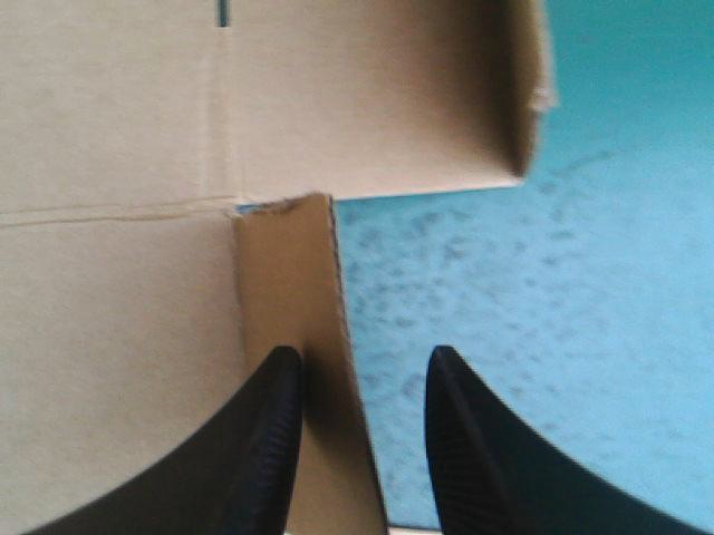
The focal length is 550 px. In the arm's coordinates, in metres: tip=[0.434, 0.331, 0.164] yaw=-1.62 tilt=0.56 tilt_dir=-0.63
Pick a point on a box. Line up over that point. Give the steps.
Box: at (152, 117)
Going straight down, the gripper lands at: (293, 354)
Error right in the image ~ -0.049 m
Error up in the image ~ 0.077 m
Image right, in the arm's axes = (cos(yaw), sin(yaw)) = (cos(-1.62), sin(-1.62)) = (-0.049, -0.999)
Image up, in the arm's axes = (-sin(yaw), cos(yaw)) = (0.999, -0.049)
Move = error right * image right + error up * image up = -0.049 * (-0.049, -0.999) + 0.077 * (0.999, -0.049) = (0.079, 0.045) m
Target = tip + move = (0.434, 0.331) + (0.079, 0.045) = (0.513, 0.376) m
Distance to move = sqrt(0.079**2 + 0.045**2) = 0.091 m
Already lined up (within 0.02 m)? 0.091 >= 0.02, so no
